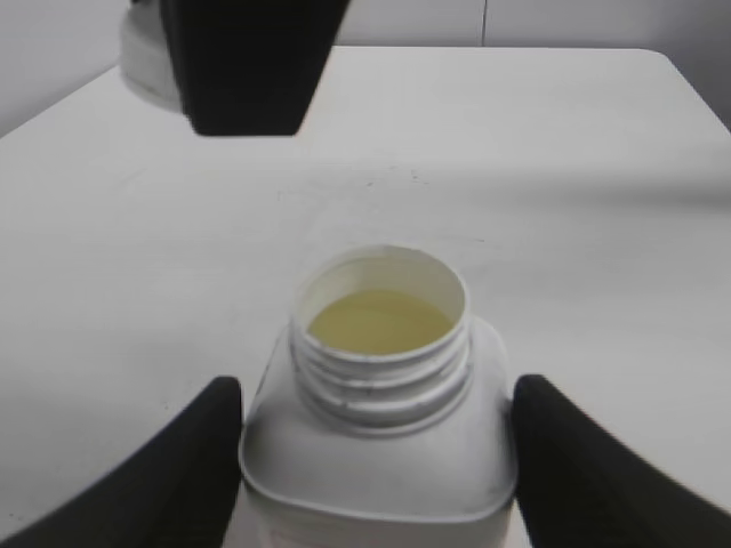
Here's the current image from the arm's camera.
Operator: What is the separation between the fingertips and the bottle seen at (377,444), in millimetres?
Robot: 22 mm.
